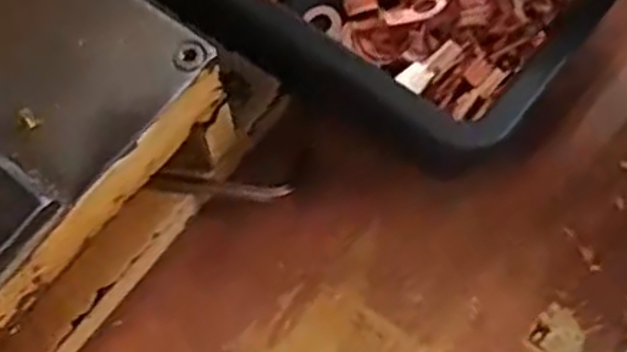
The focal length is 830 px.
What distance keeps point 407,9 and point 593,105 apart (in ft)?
0.300

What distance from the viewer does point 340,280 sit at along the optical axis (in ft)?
1.124

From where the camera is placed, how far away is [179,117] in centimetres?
28.9

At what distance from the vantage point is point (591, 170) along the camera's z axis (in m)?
0.359

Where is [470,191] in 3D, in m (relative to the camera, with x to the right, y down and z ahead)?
(0.065, 0.007, 0.352)

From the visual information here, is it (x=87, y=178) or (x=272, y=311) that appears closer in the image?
(x=87, y=178)

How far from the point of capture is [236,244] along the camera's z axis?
1.141 feet

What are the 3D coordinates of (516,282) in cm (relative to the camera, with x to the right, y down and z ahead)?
(8.2, 4.4, 34.0)

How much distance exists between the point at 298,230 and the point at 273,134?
4.5cm

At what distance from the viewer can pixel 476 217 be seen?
349mm

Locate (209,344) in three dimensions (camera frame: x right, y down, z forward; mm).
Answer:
(-43, 69, 334)

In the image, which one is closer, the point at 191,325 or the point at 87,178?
the point at 87,178

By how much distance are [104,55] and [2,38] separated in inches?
1.49

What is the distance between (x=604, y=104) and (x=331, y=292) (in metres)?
0.146

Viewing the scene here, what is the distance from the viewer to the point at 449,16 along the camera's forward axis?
383 millimetres

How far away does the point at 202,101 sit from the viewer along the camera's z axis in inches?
11.69

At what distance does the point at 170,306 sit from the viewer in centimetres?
33.9

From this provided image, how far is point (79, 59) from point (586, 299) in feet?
0.706

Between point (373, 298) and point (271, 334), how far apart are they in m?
0.044

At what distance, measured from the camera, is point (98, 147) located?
0.274 meters
